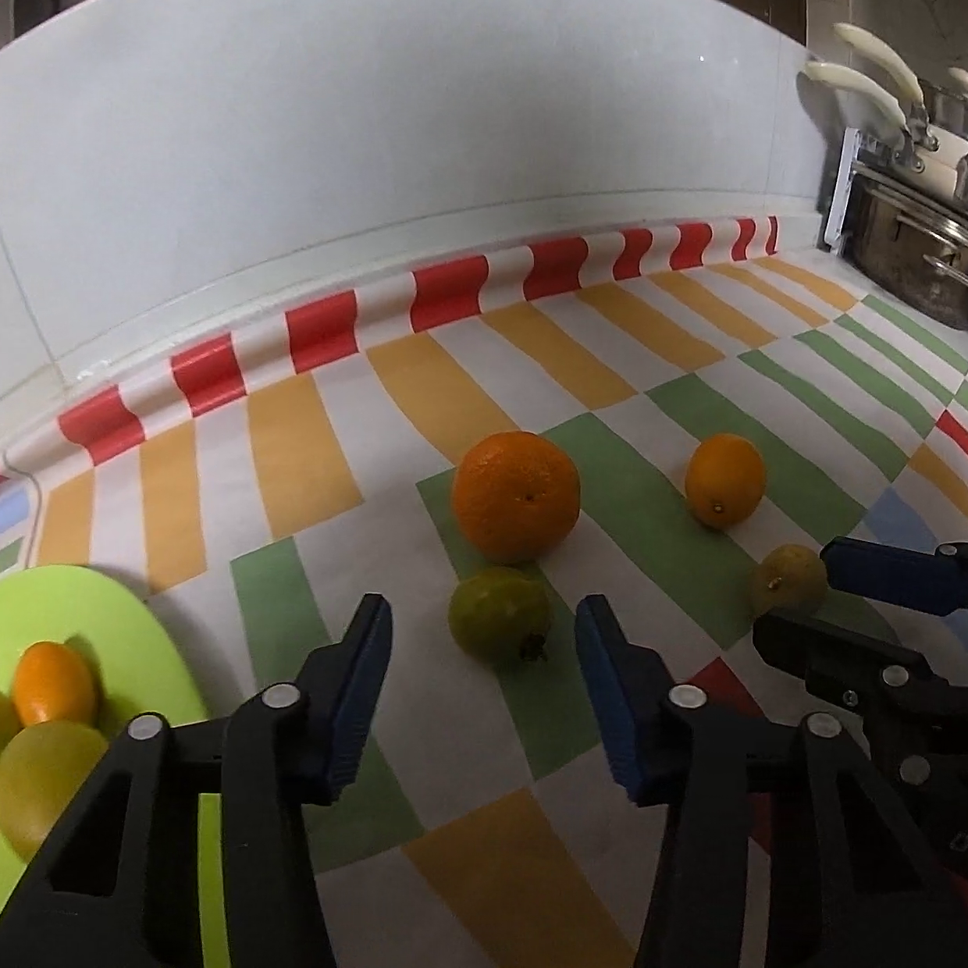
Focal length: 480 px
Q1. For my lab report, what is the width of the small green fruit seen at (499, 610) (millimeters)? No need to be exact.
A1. ~28 mm

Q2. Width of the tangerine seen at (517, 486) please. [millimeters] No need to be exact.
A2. ~40 mm

